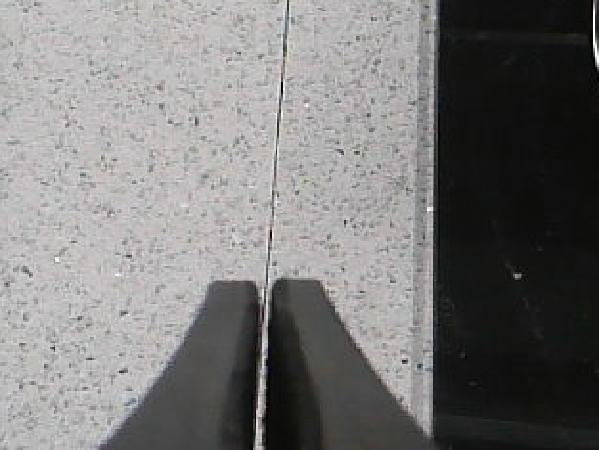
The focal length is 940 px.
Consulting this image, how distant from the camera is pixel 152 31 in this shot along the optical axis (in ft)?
1.242

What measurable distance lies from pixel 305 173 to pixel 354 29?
65 millimetres

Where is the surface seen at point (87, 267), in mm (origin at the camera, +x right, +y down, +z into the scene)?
(-78, 15, 352)

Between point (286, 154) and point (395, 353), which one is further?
point (286, 154)

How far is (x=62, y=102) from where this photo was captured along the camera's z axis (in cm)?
37.1

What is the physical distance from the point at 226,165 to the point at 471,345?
0.363 ft

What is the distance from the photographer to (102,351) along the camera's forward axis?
0.342 meters

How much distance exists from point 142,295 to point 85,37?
0.363ft

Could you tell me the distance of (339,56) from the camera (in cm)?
37.3

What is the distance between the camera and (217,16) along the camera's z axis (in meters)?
0.380

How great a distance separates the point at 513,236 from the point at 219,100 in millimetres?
123

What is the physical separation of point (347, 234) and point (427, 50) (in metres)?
0.082

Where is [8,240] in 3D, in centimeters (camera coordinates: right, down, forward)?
(-10.9, 0.6, 35.5)

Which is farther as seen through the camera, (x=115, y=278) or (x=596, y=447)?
(x=115, y=278)

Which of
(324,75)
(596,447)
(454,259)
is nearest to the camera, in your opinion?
(596,447)

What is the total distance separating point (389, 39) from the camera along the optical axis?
0.374 metres

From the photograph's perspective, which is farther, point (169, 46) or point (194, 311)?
point (169, 46)

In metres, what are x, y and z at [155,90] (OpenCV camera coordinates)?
(-0.057, -0.053, 0.371)

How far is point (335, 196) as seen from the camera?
35.6 centimetres

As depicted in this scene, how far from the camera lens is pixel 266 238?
1.155 feet

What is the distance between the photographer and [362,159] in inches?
14.16

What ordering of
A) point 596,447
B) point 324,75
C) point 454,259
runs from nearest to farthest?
1. point 596,447
2. point 454,259
3. point 324,75

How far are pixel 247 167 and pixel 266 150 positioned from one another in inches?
0.40
